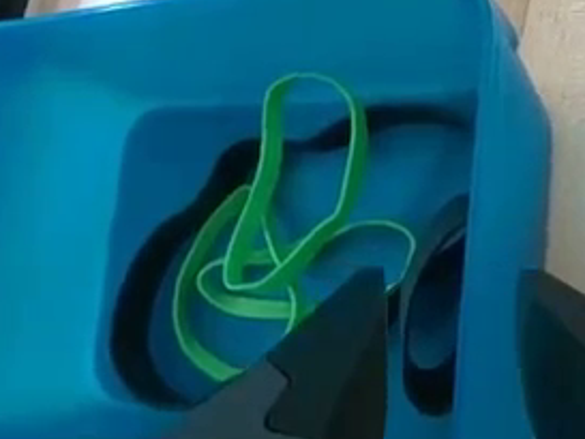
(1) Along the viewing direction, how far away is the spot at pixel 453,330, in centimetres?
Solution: 19 centimetres
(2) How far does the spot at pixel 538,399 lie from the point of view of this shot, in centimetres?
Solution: 9 centimetres
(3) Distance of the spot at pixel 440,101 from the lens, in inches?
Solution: 8 inches
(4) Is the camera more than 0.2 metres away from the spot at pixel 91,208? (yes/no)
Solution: yes
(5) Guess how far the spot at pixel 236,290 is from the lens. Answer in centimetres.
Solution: 22 centimetres
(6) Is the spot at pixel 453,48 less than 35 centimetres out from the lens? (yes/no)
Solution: yes
